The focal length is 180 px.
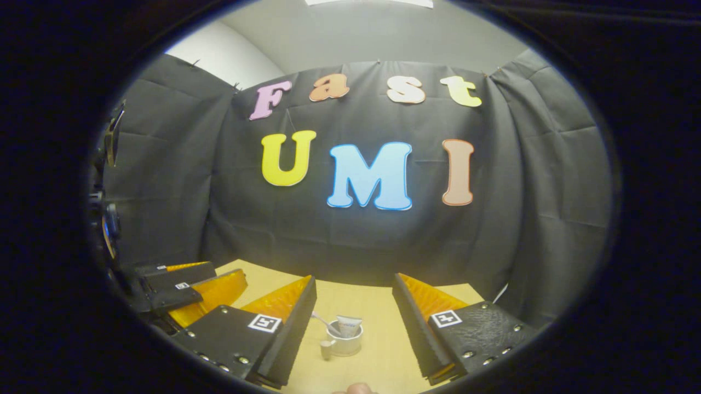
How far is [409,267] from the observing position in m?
0.633

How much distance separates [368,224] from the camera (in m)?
0.685

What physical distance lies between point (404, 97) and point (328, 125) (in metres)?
0.404

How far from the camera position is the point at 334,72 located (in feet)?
2.517

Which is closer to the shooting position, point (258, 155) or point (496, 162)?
point (496, 162)

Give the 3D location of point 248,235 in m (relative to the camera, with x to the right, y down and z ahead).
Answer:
(-0.537, 0.196, 0.801)

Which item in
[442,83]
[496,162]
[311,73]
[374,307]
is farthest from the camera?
[311,73]

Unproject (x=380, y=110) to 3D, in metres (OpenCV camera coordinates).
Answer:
(0.134, -0.477, 0.698)

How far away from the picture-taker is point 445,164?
0.614 meters

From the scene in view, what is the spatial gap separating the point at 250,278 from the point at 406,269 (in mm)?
627

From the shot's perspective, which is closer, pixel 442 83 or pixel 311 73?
pixel 442 83

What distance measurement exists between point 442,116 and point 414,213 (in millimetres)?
520

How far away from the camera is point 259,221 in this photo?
31.23 inches

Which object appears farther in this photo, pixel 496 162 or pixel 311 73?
pixel 311 73

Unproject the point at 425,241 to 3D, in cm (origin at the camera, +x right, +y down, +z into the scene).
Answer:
(28.7, 16.8, 62.5)

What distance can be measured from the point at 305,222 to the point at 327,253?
18.0 cm

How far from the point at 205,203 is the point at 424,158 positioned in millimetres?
1240

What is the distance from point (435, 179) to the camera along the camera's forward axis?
0.620m

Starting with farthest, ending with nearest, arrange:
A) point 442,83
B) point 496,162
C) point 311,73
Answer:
point 311,73 → point 442,83 → point 496,162

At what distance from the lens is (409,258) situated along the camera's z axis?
25.04 inches

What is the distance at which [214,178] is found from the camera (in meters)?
0.869

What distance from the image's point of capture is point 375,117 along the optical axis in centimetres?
70.1

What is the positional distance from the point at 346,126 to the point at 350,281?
0.776 m
